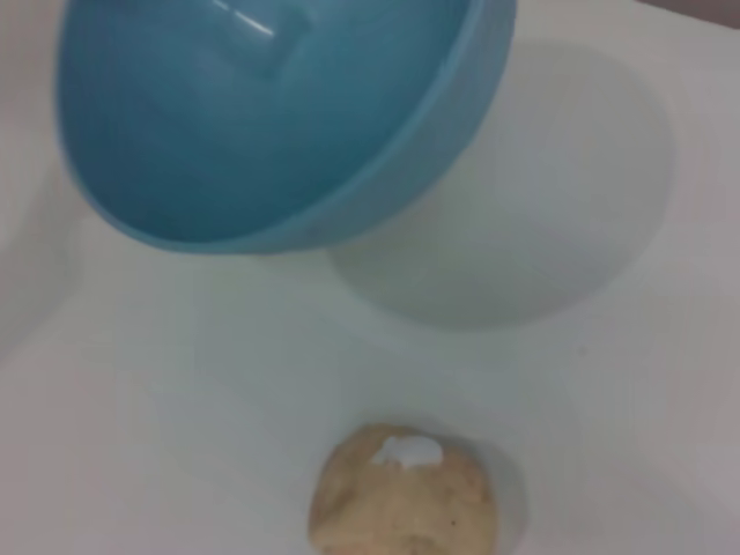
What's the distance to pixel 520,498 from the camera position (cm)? About 25.8 centimeters
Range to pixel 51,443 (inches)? About 12.5 inches
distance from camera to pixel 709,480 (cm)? About 24.7 centimeters
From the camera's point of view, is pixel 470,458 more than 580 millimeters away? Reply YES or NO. NO
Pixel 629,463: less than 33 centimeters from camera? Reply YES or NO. YES
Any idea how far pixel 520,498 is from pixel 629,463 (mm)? About 41 millimeters
